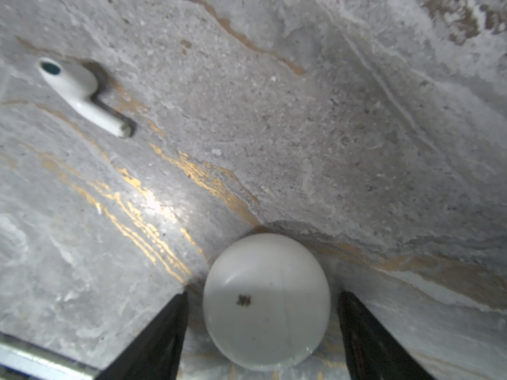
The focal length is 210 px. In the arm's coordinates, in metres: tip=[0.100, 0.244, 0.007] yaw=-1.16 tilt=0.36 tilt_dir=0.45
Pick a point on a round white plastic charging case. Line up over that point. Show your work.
Round white plastic charging case: pixel (266, 329)
Where the gripper would land: (261, 305)
Gap right in the picture ≈ 0.003 m
Gap up in the picture ≈ 0.004 m
Picture right, in the arm's axes = (cos(yaw), sin(yaw)) = (cos(-1.16), sin(-1.16)) = (0.399, -0.917)
Picture up, in the arm's axes = (-sin(yaw), cos(yaw)) = (0.917, 0.399)
Move = gap right * picture right + gap up * picture up = 0.003 * (0.399, -0.917) + 0.004 * (0.917, 0.399) = (0.005, -0.001) m
Goal = tip + move = (0.100, 0.244) + (0.005, -0.001) = (0.105, 0.243) m
Length of the move = sqrt(0.005^2 + (-0.001)^2) = 0.005 m
Lined up to begin with (within 0.02 m)? 0.005 < 0.02, so yes
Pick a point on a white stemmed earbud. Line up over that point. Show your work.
White stemmed earbud: pixel (82, 95)
Where the gripper would land: (261, 305)
Gap right in the picture ≈ -0.067 m
Gap up in the picture ≈ 0.084 m
Picture right, in the arm's axes = (cos(yaw), sin(yaw)) = (cos(-1.16), sin(-1.16)) = (0.399, -0.917)
Picture up, in the arm's axes = (-sin(yaw), cos(yaw)) = (0.917, 0.399)
Move = gap right * picture right + gap up * picture up = -0.067 * (0.399, -0.917) + 0.084 * (0.917, 0.399) = (0.050, 0.095) m
Goal = tip + move = (0.100, 0.244) + (0.050, 0.095) = (0.150, 0.339) m
Length of the move = sqrt(0.050^2 + 0.095^2) = 0.107 m
Lined up to begin with (within 0.02 m)? 0.107 >= 0.02, so no
